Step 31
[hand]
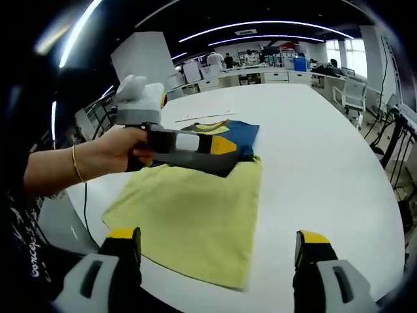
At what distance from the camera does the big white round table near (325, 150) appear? 0.242 m
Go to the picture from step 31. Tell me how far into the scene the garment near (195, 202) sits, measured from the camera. 0.238 m
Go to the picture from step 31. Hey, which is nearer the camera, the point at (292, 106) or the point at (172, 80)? the point at (292, 106)
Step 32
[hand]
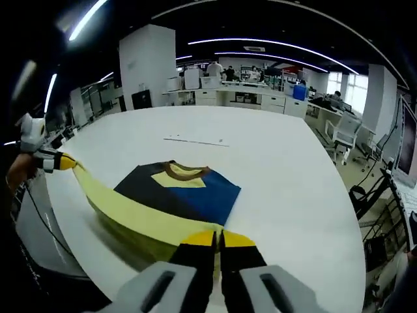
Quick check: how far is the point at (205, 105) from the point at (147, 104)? 1.189 m
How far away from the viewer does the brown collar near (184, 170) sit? 0.390 m
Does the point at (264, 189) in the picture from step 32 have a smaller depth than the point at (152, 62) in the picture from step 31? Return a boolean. true
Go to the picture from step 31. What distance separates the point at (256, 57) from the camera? 4.063 m
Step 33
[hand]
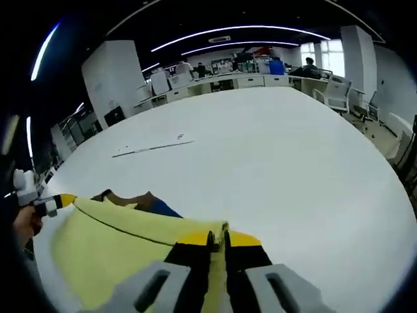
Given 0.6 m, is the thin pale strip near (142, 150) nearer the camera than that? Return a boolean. true
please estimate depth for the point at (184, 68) 3.116 m
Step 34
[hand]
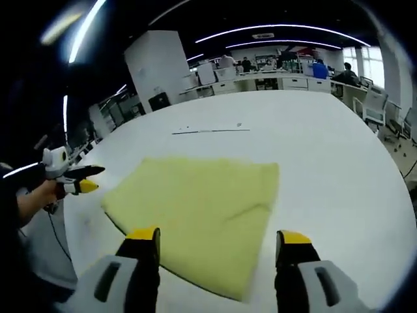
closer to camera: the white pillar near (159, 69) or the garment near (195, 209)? the garment
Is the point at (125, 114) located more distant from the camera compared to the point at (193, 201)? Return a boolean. true
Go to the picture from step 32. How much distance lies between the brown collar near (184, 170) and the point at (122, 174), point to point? 0.227 m
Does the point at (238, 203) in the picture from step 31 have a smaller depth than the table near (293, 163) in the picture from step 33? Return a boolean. false
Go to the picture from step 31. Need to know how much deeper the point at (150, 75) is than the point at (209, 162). 1.960 m
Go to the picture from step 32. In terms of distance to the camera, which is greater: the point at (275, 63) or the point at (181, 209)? the point at (275, 63)
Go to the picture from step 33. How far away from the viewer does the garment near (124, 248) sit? 0.118 m
